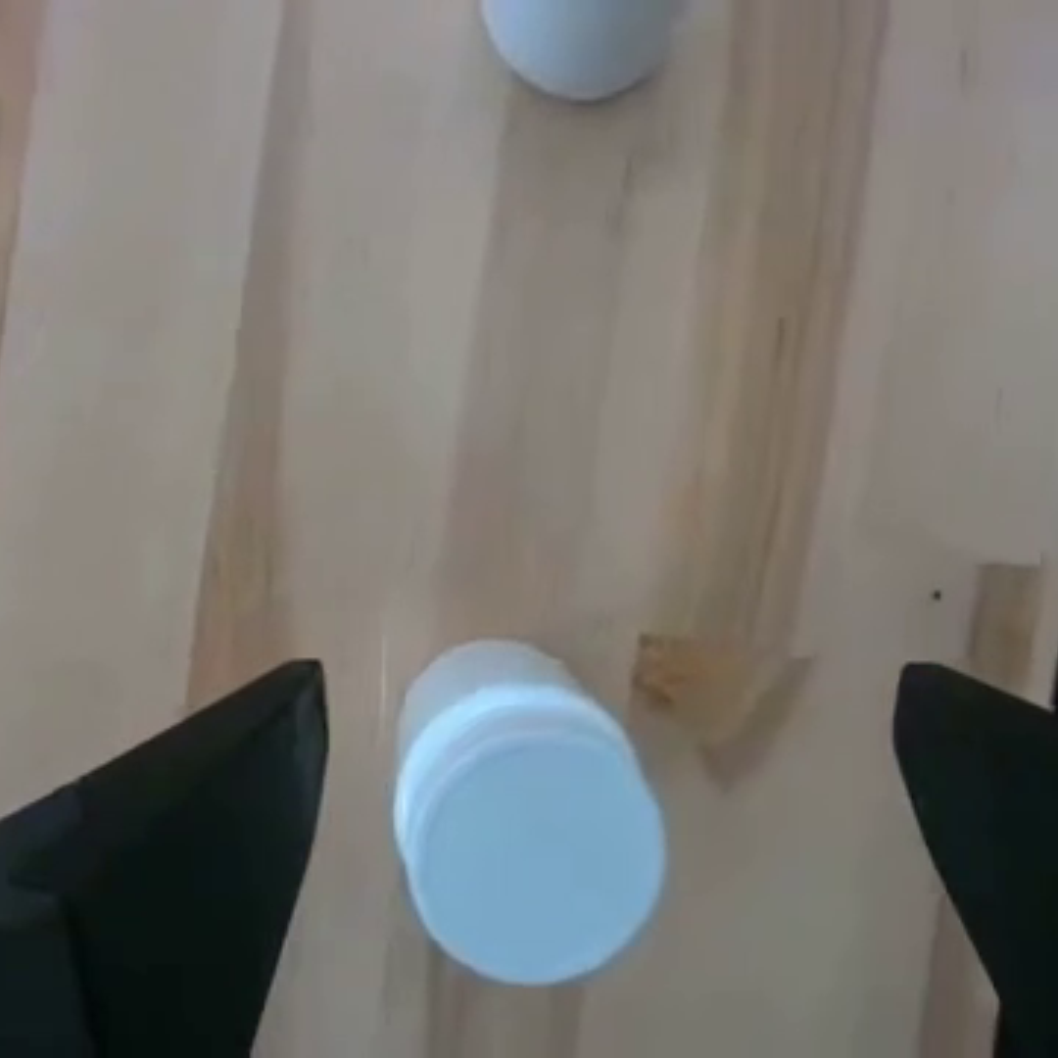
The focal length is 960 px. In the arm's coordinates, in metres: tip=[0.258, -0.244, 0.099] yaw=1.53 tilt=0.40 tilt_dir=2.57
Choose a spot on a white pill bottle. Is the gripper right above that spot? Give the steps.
White pill bottle: pixel (527, 812)
Where the gripper would land: (497, 633)
Error right in the image ≈ -0.005 m, ignoring height (the point only appears right of the landing spot because of the viewpoint)
Error up in the image ≈ -0.019 m
Image right, in the arm's axes = (cos(yaw), sin(yaw)) = (cos(1.53), sin(1.53)) = (0.041, 0.999)
Image up, in the arm's axes = (-sin(yaw), cos(yaw)) = (-0.999, 0.041)
Move = error right × image right + error up × image up = -0.005 × (0.041, 0.999) + (-0.019) × (-0.999, 0.041) = (0.019, -0.006) m
Target = tip + move = (0.258, -0.244) + (0.019, -0.006) = (0.277, -0.250) m
Length of the move = √(0.019² + (-0.006)²) = 0.01992 m
Lined up (within 0.02 m)? 0.01992 < 0.02, so yes
